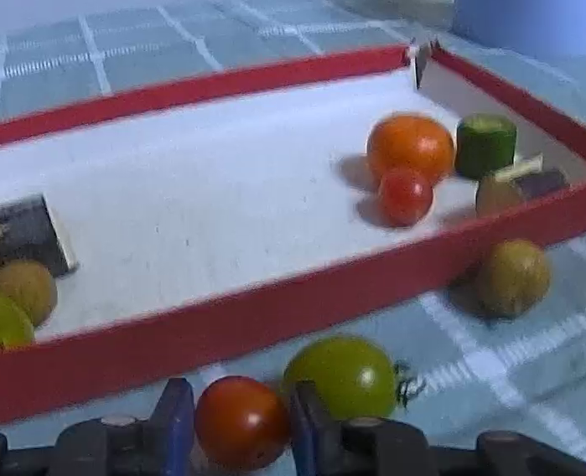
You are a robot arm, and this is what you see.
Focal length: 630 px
The estimated depth of the red tray at [263, 324] from the camera is 20.9 cm.
Of the green tomato at [343, 379] and the small red tomato at [403, 196], the camera is closer to the green tomato.
Depth-wise, of the brown round fruit at [512, 278] and point [426, 52], the nearer is the brown round fruit at [512, 278].
